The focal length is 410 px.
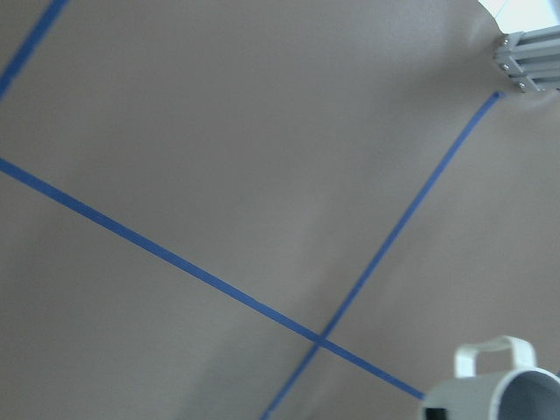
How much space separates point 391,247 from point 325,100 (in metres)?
0.186

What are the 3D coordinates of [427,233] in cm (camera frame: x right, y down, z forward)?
(17.4, 2.5, 48.3)

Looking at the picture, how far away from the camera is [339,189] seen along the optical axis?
43.8cm

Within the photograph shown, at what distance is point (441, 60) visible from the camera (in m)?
0.437

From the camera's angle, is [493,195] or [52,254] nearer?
[52,254]

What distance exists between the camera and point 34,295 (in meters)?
0.374

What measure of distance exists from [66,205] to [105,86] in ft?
0.365

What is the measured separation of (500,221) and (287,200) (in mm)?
283

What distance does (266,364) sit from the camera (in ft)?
1.509

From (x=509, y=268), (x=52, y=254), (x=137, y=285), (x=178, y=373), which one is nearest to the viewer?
(x=52, y=254)

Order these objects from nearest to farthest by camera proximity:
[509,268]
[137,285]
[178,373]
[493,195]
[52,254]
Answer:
1. [52,254]
2. [137,285]
3. [178,373]
4. [493,195]
5. [509,268]

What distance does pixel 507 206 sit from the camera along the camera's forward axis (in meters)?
0.508

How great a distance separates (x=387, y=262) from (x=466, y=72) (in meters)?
0.230

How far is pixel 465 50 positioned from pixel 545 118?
146 mm

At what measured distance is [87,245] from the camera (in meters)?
0.378

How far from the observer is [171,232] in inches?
15.63

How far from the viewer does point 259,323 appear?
0.446 meters

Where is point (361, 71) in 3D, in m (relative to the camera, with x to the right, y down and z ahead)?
(0.083, -0.144, 0.415)

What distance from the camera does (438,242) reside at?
1.610 feet

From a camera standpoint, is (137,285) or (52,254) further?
(137,285)

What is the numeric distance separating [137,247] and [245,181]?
0.121 meters

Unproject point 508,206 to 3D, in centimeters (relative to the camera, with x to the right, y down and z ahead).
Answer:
(28.5, -0.8, 50.8)

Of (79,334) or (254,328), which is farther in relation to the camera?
(254,328)
